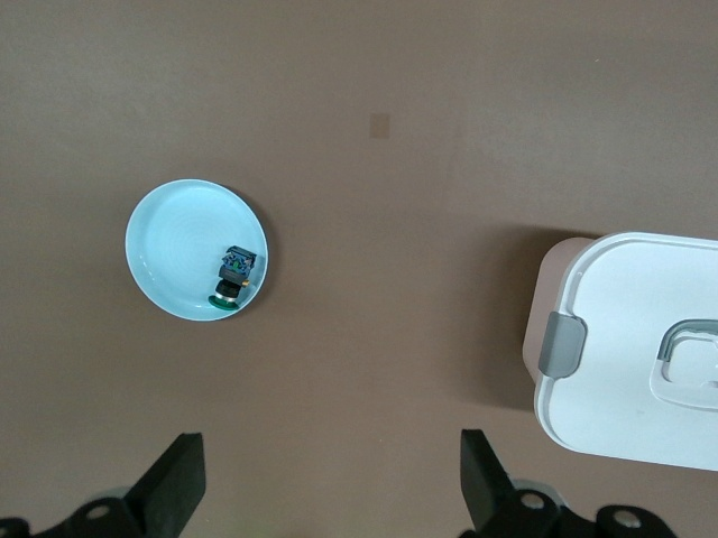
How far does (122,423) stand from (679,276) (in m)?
0.721

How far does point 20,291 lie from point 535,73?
28.47 inches

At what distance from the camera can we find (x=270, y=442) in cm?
63.1

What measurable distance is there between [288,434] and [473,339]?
0.298 meters

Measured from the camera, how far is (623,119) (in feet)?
1.688

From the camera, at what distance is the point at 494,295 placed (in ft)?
1.871

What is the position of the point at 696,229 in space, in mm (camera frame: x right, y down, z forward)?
(420, -56, 542)

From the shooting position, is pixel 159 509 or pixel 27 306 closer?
pixel 159 509

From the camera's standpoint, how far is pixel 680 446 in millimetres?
446

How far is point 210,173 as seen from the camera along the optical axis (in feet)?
1.784

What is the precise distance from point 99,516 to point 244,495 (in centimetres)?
63.2

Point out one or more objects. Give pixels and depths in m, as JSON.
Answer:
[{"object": "box", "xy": [628, 370], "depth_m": 0.426}]

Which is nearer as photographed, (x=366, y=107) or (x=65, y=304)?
(x=366, y=107)

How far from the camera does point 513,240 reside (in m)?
0.552

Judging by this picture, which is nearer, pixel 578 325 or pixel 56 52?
pixel 578 325

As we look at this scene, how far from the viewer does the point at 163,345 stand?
0.601 metres

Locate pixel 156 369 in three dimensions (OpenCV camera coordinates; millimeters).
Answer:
(-291, 135, 610)

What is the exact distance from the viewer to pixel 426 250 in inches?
22.01
